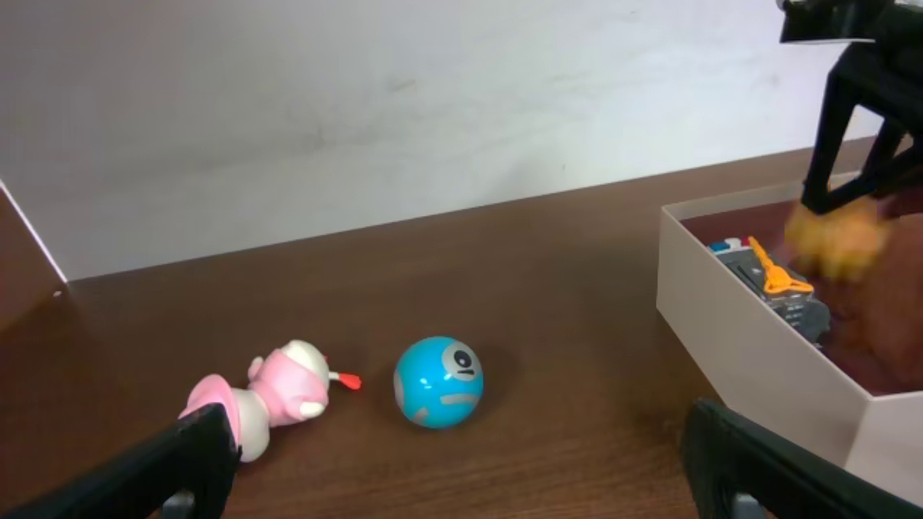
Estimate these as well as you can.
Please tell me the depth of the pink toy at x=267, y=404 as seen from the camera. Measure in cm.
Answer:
I'd say 31.9 cm.
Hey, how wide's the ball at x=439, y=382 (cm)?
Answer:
The ball at x=439, y=382: about 5.7 cm.
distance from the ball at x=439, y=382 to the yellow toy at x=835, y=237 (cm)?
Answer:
They're about 27.2 cm apart.
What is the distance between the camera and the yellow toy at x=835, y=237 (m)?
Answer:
Approximately 0.301 m.
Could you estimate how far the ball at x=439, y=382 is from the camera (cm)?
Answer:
Roughly 28.6 cm from the viewpoint.
